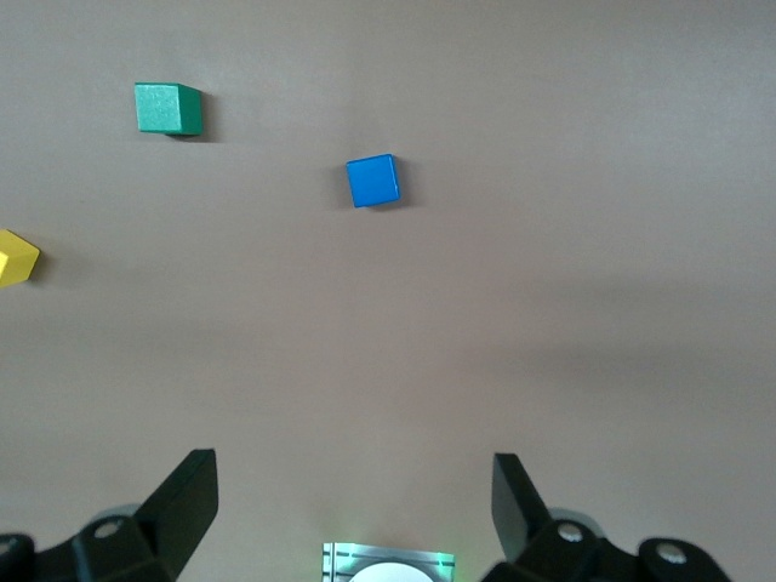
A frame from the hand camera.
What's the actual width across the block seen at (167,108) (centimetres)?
6.5 cm.
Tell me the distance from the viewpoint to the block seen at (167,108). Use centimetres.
49.1 cm.
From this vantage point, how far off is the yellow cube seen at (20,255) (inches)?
22.2 in.
